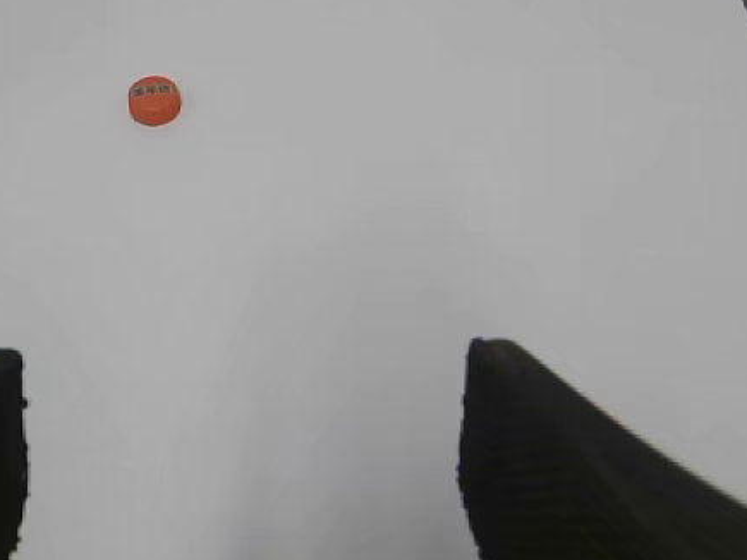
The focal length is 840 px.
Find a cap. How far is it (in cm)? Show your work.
Location: (151, 100)
Opposite edges: (127, 101), (181, 101)
Apparent size = 181 - 127 = 54 px
True size ≈ 3.0 cm
Distance = focal length · true size / apparent size = 840 · 3.0 / 54 = 46.7 cm
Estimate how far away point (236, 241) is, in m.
0.44
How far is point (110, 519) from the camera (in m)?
0.35
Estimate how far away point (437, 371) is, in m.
0.39
